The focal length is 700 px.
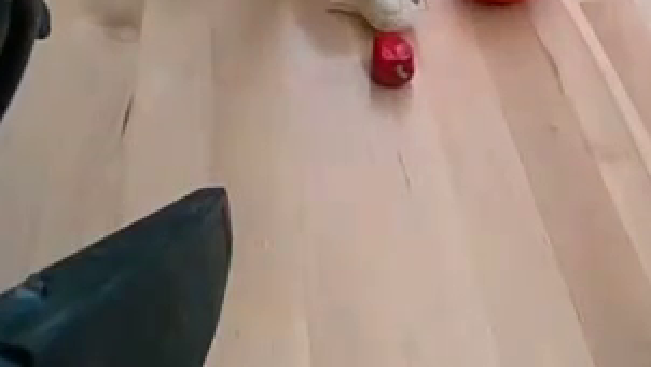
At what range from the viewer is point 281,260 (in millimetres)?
390

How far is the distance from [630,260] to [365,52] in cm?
22.1

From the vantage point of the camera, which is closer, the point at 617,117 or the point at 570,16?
the point at 617,117

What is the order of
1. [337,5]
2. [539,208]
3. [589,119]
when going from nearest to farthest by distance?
[539,208]
[589,119]
[337,5]

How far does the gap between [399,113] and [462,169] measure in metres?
0.058

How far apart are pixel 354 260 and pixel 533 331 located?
10.1 cm

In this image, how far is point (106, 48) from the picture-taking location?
486 millimetres

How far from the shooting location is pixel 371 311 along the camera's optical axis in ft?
1.221

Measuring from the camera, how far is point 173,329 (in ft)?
0.305

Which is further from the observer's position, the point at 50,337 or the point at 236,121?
the point at 236,121

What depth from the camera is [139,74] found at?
0.471m

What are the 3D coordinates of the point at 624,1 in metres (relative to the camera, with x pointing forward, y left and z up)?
(0.538, -0.241, 0.146)

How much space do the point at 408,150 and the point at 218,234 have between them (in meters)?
0.338

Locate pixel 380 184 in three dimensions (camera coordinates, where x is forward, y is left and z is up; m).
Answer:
(0.421, -0.033, 0.000)

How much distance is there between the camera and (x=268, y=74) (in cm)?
47.4

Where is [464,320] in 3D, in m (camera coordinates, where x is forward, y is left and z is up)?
(0.370, -0.073, -0.071)

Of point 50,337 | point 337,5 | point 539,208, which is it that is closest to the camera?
point 50,337

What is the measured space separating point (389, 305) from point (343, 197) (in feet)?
0.236

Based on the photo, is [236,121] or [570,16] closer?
[236,121]

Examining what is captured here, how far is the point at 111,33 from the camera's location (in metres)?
0.496

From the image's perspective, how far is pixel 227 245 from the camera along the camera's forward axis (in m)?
0.112

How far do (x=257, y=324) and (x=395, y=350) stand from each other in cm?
7.0

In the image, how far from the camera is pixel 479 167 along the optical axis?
1.414ft
